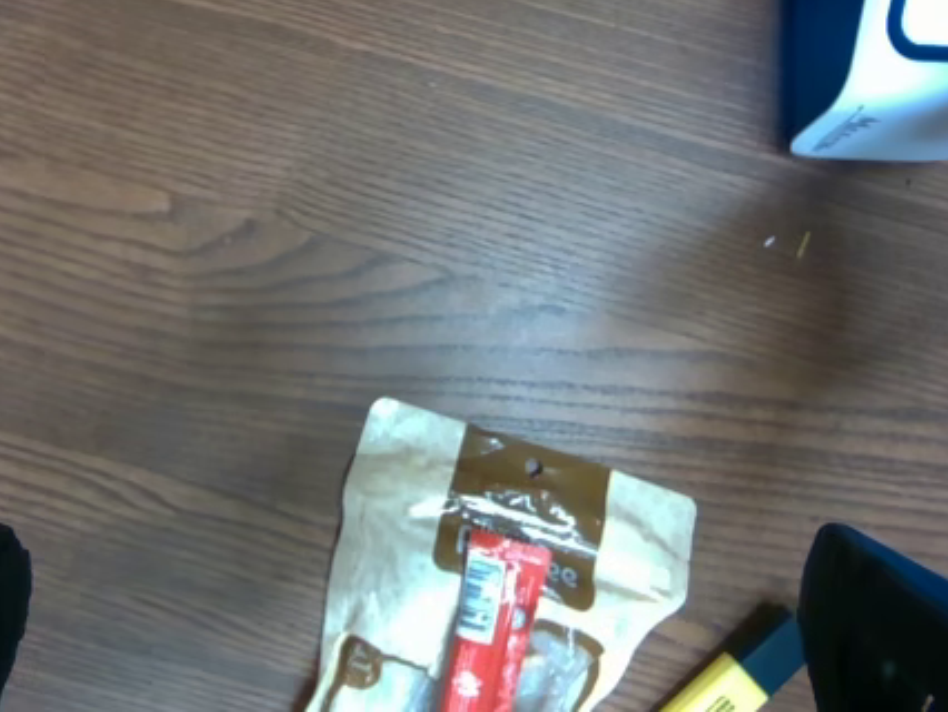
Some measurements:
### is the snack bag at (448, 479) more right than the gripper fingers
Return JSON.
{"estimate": true}

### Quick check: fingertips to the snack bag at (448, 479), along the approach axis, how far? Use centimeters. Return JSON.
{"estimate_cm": 18.3}

